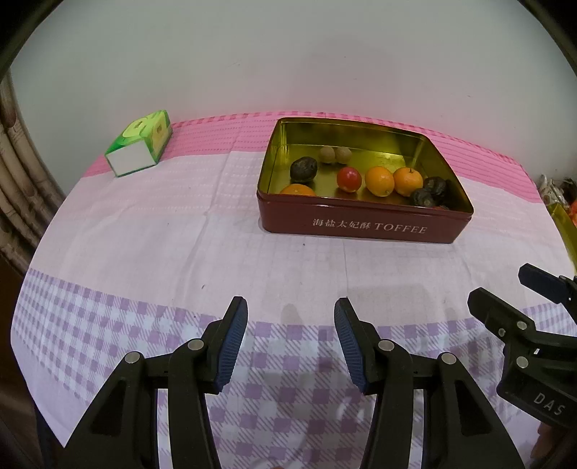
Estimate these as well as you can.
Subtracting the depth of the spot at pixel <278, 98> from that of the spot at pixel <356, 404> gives -24.2 centimetres.
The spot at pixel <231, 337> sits 8.9 centimetres from the camera.
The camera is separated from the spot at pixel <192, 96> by 36.4 centimetres.
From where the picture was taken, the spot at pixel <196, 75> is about 32.5 centimetres away.
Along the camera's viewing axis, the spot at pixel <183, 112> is 39.4 centimetres out.
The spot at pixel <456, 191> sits 20.6 centimetres from the camera.
